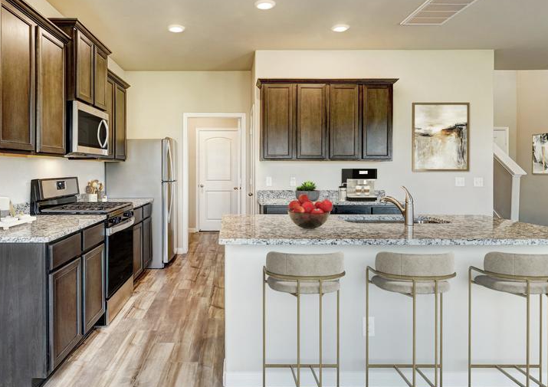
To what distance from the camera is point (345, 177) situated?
502 cm

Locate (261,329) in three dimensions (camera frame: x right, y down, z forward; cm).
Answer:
(-7, 79, 238)

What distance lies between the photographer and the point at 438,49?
4.99 metres

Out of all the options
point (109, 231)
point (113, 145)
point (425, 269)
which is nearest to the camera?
point (425, 269)

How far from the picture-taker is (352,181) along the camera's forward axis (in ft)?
16.4

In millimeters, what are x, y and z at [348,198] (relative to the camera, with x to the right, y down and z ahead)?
(867, 53, 4898)

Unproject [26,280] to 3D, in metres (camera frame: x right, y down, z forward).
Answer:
(-1.34, 0.47, 2.12)

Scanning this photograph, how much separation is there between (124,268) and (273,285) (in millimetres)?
2054

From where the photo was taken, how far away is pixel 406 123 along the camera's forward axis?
5052 mm

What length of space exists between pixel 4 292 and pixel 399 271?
208cm

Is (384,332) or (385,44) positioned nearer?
(384,332)

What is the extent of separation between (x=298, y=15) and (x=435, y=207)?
2.83 metres

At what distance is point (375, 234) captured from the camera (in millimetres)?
2297

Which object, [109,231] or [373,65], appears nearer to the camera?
[109,231]

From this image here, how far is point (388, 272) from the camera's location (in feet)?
6.94

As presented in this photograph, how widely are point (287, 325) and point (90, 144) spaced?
7.45 feet

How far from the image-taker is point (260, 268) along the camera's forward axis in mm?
2380

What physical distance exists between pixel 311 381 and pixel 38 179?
101 inches

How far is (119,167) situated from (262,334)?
134 inches

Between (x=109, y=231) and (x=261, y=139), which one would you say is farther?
(x=261, y=139)

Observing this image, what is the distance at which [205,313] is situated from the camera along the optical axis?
11.6 ft

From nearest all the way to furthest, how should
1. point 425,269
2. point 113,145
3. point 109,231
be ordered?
point 425,269
point 109,231
point 113,145

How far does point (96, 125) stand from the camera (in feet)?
11.5
